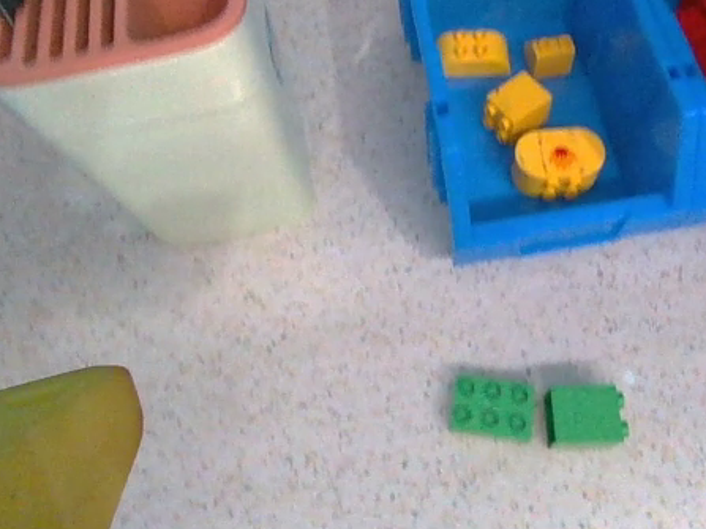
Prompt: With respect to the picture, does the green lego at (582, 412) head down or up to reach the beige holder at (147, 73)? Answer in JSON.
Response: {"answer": "up"}

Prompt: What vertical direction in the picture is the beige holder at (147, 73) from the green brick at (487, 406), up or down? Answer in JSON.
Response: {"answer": "up"}

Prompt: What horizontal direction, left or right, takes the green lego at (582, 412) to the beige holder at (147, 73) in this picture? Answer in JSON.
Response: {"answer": "left"}

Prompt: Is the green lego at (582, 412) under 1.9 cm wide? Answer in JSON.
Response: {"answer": false}

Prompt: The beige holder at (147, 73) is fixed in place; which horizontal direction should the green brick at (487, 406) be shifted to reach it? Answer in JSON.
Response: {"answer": "left"}

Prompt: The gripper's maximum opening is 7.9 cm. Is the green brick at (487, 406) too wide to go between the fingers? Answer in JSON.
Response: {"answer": false}

